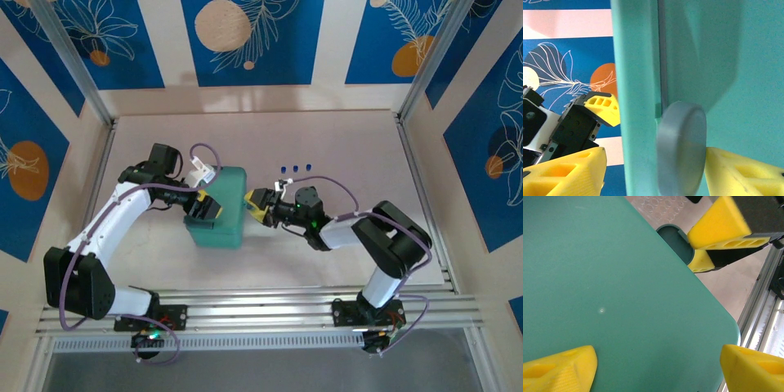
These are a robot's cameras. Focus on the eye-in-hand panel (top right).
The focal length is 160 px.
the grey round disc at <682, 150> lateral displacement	1.2 cm right
